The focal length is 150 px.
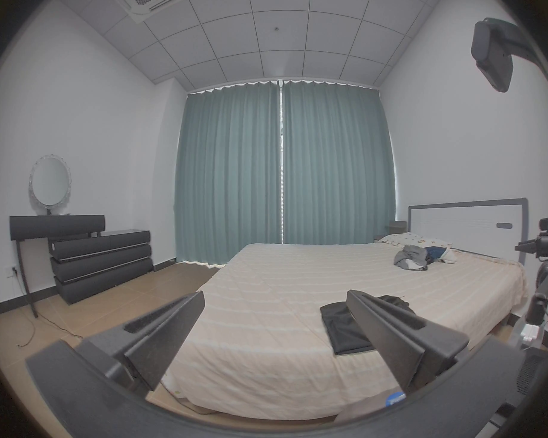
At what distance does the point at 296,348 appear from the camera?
1.021 ft

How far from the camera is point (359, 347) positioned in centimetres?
28.6

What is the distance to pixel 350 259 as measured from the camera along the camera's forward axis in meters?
1.061

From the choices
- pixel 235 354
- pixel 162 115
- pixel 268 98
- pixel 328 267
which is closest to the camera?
pixel 235 354

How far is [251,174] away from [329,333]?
1975 millimetres

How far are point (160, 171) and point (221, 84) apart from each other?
5.731ft

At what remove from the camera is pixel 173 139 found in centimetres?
197.1

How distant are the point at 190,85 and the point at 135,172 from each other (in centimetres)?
168.5

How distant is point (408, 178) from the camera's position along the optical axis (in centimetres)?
161.5

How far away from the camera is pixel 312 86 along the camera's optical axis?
1.943 m

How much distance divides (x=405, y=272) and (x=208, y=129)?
2.793 meters

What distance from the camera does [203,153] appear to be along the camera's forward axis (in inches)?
81.82

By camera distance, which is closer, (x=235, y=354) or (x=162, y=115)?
(x=235, y=354)

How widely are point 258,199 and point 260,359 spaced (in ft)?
6.073

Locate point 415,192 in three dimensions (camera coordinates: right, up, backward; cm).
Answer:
(175.7, 33.4, -149.3)

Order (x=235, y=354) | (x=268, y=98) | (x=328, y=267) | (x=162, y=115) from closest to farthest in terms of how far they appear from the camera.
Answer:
1. (x=235, y=354)
2. (x=328, y=267)
3. (x=162, y=115)
4. (x=268, y=98)

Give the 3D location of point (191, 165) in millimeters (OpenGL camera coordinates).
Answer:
(-1228, 797, -2090)

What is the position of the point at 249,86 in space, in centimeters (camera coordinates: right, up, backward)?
(-39.5, 213.3, -200.5)

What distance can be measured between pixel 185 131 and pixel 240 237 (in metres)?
1.925

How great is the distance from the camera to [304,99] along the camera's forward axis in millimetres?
1959

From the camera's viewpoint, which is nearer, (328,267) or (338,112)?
(328,267)

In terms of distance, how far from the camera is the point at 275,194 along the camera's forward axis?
202.0 centimetres

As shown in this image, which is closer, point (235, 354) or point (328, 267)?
point (235, 354)
